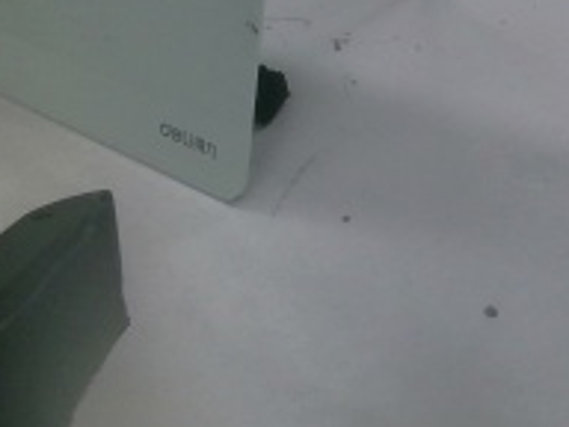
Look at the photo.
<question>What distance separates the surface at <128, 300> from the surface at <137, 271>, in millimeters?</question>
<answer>10</answer>
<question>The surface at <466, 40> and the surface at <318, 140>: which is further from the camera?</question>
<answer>surface at <466, 40></answer>
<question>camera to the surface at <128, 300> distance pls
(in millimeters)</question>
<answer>163</answer>
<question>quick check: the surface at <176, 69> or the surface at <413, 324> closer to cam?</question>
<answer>surface at <413, 324></answer>
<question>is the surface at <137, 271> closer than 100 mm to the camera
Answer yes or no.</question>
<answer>no</answer>
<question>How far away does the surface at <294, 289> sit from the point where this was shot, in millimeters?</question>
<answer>160</answer>
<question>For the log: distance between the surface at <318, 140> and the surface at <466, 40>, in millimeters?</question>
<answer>76</answer>
